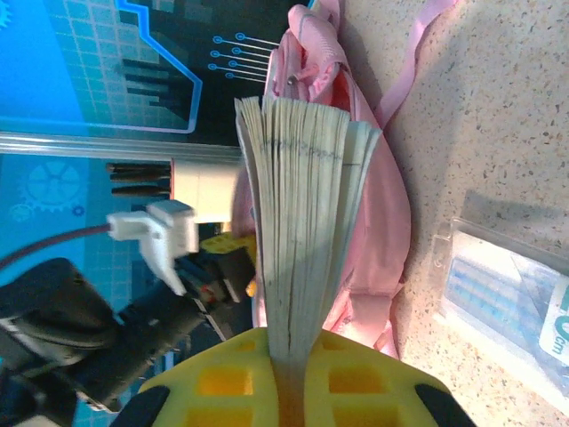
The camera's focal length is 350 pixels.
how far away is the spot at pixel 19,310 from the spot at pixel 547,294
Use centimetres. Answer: Approximately 33.8 cm
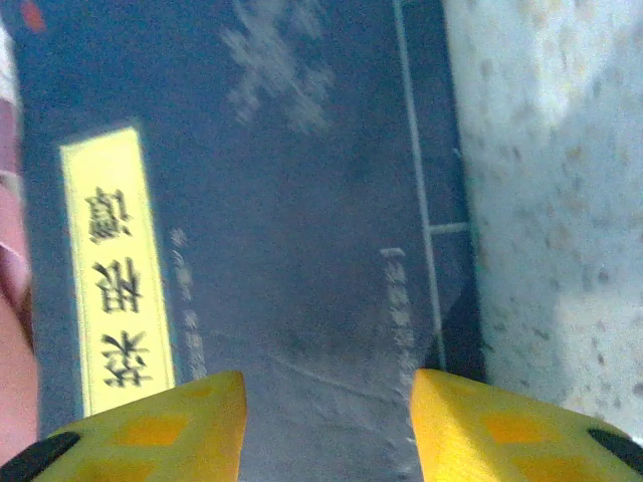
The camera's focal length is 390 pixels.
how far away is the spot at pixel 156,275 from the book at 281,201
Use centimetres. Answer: Approximately 4.5 cm
